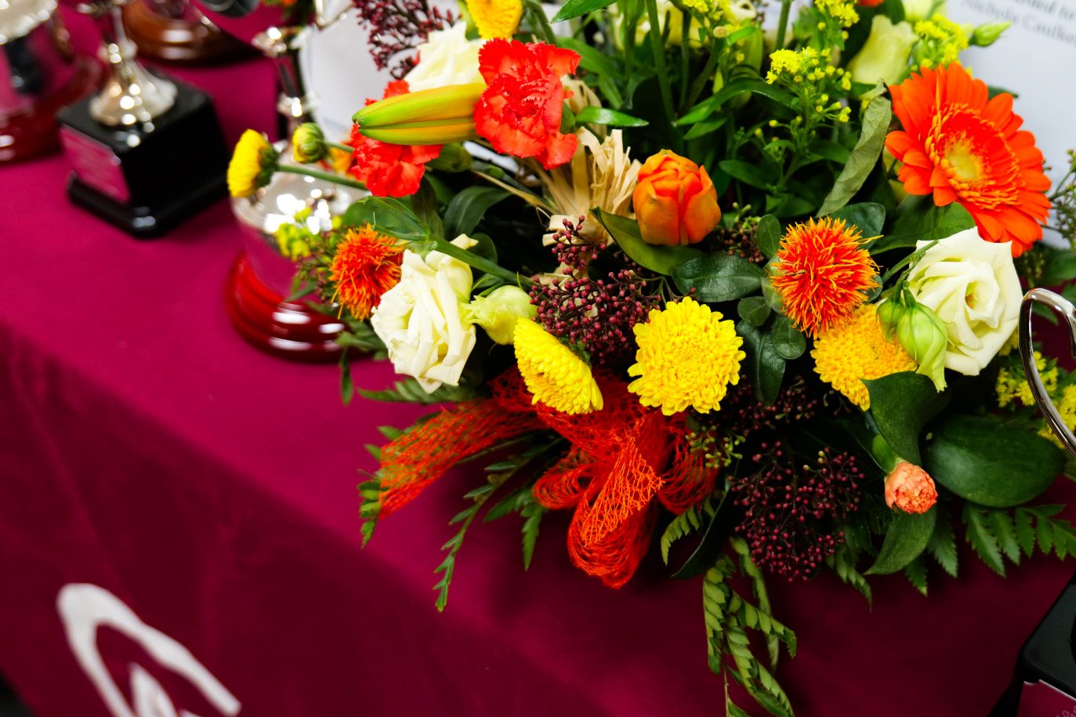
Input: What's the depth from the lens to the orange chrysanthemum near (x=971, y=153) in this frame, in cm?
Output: 69.9
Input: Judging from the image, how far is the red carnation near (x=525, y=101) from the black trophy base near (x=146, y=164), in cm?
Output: 44.0
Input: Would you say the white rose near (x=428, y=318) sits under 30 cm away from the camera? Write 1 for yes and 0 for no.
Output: 0
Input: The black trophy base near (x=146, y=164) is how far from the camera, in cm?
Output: 104.3
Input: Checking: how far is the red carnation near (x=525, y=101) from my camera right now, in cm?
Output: 70.9
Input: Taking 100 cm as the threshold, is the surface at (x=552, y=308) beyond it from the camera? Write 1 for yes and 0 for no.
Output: 0
